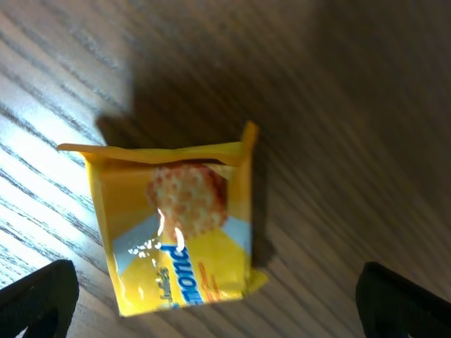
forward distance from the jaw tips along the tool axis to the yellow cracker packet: 0.011 m
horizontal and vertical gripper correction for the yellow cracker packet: 0.012 m to the left / 0.023 m up
